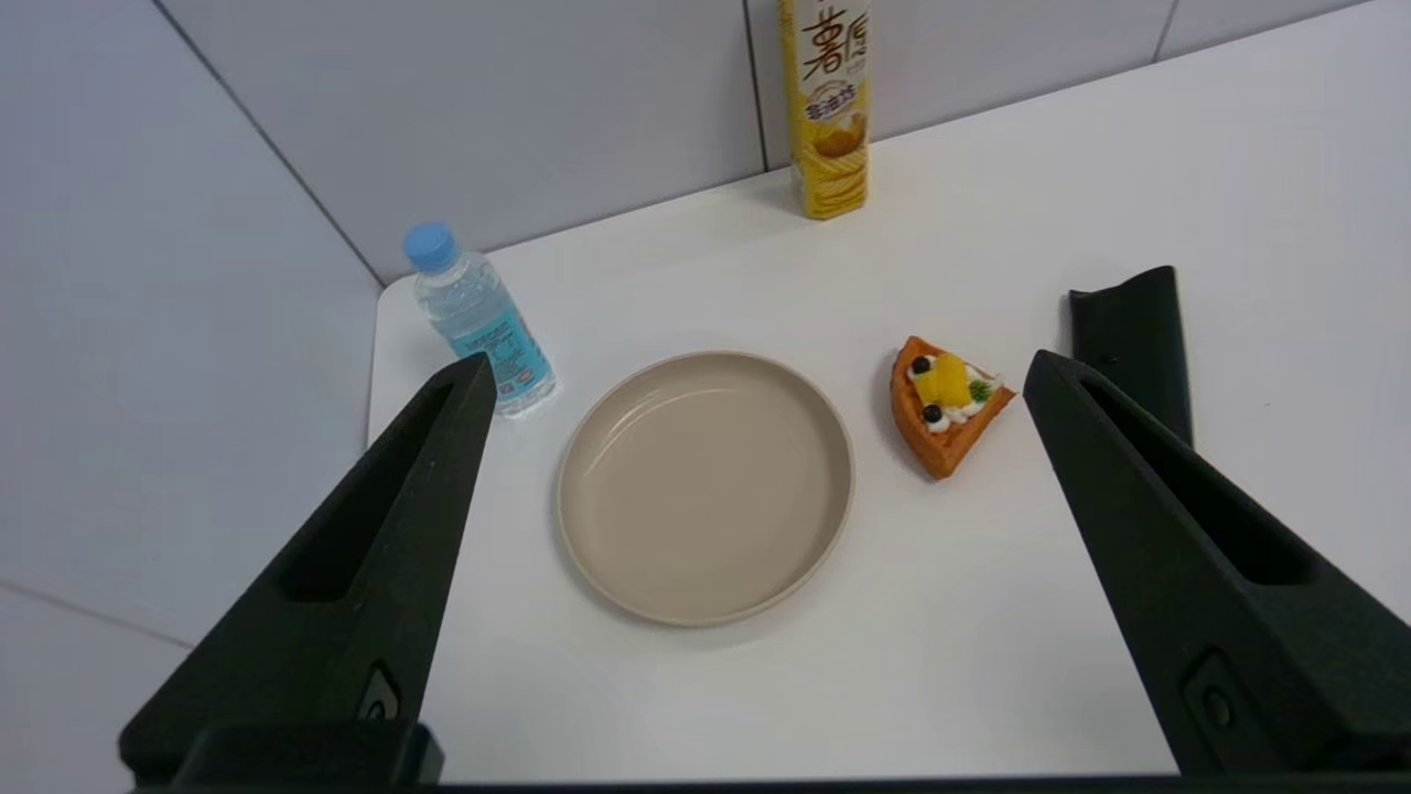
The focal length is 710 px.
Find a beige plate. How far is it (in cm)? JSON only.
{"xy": [706, 484], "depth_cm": 52.9}
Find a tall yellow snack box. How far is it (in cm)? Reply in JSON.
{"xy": [829, 105], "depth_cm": 55.9}
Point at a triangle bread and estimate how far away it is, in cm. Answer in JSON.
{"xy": [948, 404], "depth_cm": 48.4}
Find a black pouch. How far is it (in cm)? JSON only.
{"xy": [1134, 345], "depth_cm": 50.1}
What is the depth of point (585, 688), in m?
0.468
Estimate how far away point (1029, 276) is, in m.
0.592
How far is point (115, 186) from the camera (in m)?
0.412
